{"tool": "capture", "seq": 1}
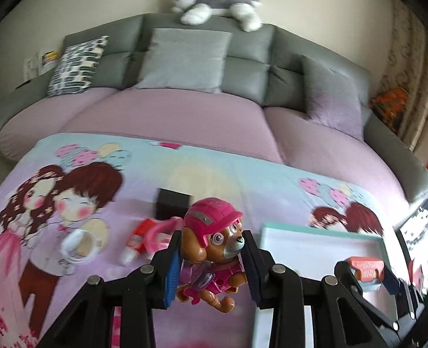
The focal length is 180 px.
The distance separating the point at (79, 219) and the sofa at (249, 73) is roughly 95.0 cm.
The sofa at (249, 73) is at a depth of 83.7 cm.
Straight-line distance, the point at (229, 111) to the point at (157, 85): 36.8 cm.
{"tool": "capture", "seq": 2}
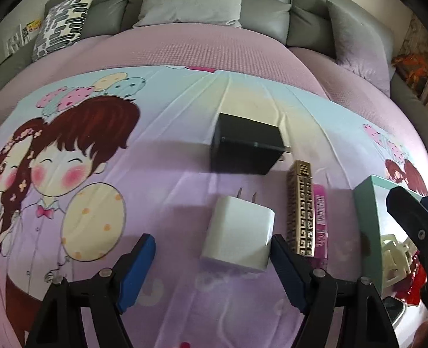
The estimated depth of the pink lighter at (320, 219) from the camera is 12.8 cm.
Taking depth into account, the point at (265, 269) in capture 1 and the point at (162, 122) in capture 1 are 50.2 cm apart.
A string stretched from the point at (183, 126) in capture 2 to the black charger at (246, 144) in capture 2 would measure 7.7 cm.
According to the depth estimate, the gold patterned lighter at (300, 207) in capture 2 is 12.3 cm from the camera.
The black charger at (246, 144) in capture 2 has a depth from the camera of 12.2 cm.
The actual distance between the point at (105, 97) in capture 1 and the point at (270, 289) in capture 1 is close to 99.7 cm.
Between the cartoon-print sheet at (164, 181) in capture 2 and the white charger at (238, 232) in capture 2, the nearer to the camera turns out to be the white charger.
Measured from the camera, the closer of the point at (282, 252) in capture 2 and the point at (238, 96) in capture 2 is the point at (282, 252) in capture 2.
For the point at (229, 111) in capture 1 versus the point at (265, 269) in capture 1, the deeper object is the point at (229, 111) in capture 1.
